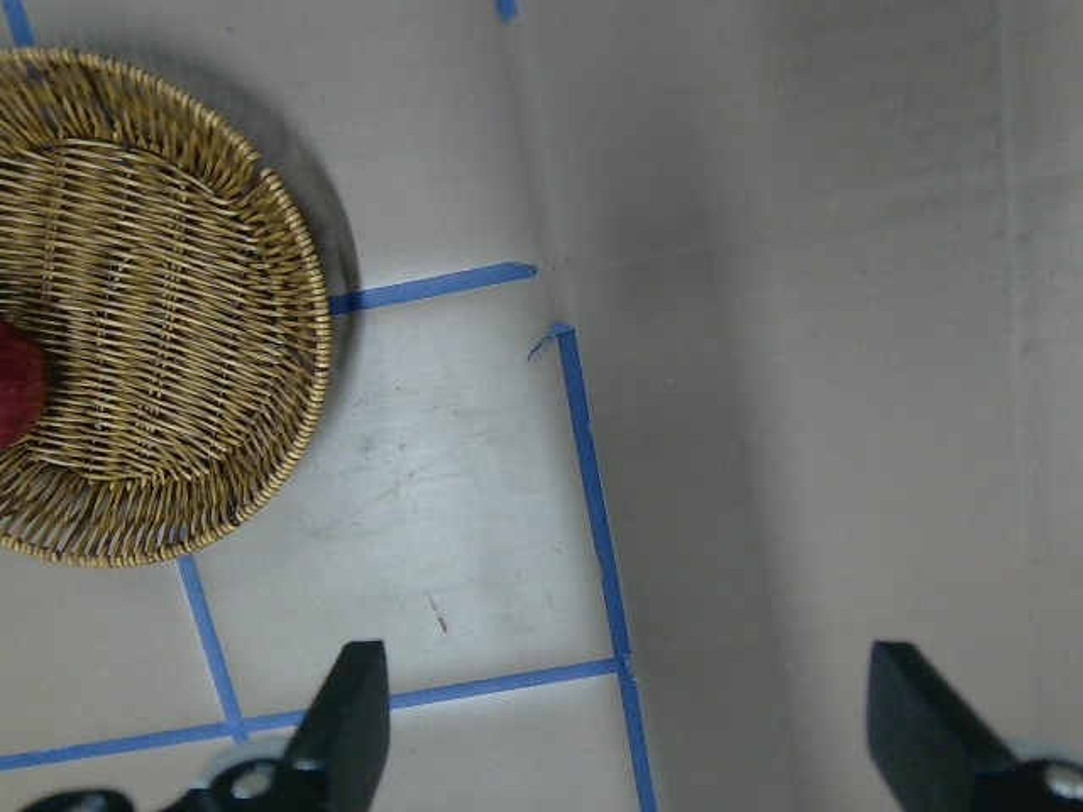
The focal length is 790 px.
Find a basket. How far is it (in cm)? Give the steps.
Pixel: (170, 305)
Edge pixels: (166, 82), (166, 559)
Size in the image = 559 - 82 = 477 px
Actual size: about 23.4 cm
Distance = focal length * actual size / size in the image = 790 * 23.4 / 477 = 38.8 cm
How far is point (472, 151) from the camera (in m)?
0.393
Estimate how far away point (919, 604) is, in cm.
47.0
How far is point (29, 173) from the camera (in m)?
0.391
